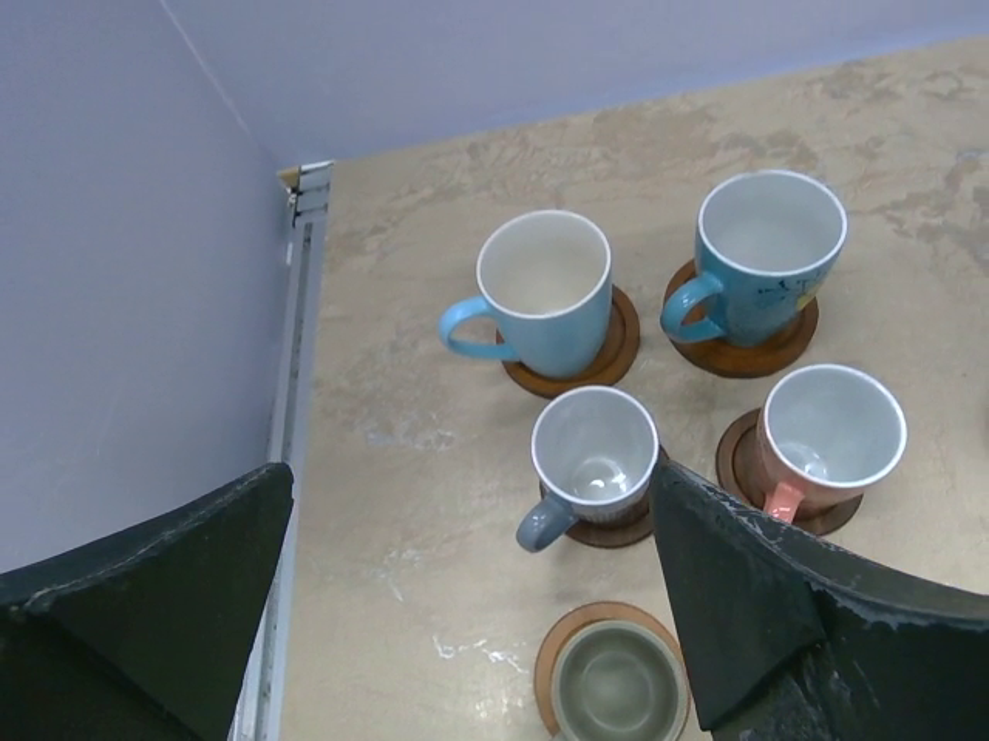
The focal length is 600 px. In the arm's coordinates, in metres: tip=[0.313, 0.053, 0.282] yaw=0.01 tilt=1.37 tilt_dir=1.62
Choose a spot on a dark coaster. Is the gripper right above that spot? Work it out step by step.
Dark coaster: pixel (730, 362)
Where the gripper would land: (566, 627)
Gap right in the picture ≈ 0.128 m
Gap up in the picture ≈ 0.171 m
Picture right, in the arm's axes = (cos(yaw), sin(yaw)) = (cos(0.01), sin(0.01)) = (1.000, 0.010)
Picture up, in the arm's axes = (-sin(yaw), cos(yaw)) = (-0.010, 1.000)
Move = gap right * picture right + gap up * picture up = 0.128 * (1.000, 0.010) + 0.171 * (-0.010, 1.000) = (0.126, 0.172) m
Target = tip + move = (0.313, 0.053) + (0.126, 0.172) = (0.439, 0.225) m
Length of the move = sqrt(0.126^2 + 0.172^2) = 0.213 m
Lined up (within 0.02 m)? 0.213 >= 0.02, so no
